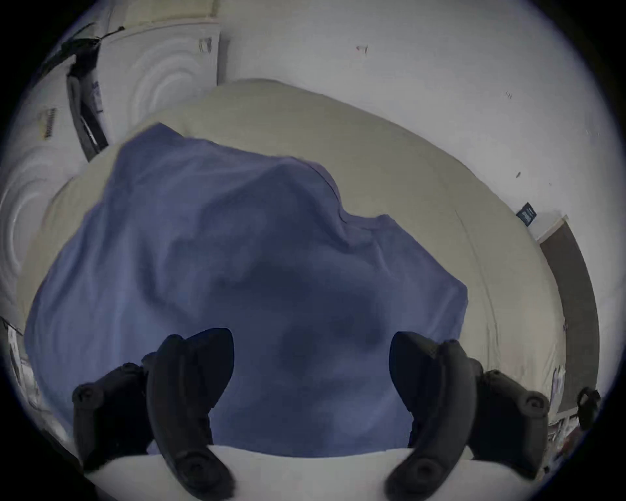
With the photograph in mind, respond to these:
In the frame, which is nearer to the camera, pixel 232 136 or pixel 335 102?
pixel 232 136

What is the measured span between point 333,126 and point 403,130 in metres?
0.415

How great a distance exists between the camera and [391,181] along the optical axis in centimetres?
27.7

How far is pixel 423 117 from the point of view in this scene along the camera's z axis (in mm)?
557

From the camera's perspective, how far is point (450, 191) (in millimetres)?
352

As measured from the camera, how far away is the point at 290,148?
0.256m

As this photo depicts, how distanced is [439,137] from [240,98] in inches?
31.14

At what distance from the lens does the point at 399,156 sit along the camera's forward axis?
36.1cm

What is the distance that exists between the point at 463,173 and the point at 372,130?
16.90 inches

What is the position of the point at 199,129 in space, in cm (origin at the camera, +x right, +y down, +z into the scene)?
(-20.8, -22.4, 24.8)

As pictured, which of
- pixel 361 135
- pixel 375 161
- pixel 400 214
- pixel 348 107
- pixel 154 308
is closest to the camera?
pixel 154 308

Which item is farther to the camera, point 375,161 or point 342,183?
point 375,161

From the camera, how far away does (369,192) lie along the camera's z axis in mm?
239

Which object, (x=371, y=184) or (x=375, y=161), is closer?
(x=371, y=184)

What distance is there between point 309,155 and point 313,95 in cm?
51.5

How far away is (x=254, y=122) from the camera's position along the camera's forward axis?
0.946 ft

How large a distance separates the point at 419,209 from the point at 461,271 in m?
0.115

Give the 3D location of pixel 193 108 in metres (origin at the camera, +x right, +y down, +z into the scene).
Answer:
(-0.297, -0.355, 0.302)

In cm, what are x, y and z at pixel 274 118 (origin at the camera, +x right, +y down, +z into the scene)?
(-8.1, -27.3, 31.3)

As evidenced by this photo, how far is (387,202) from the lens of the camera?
23.8 cm

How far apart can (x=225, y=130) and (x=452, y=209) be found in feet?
1.495

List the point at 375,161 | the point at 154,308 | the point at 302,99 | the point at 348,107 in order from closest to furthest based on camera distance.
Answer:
the point at 154,308 → the point at 375,161 → the point at 302,99 → the point at 348,107

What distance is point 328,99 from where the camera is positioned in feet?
1.771
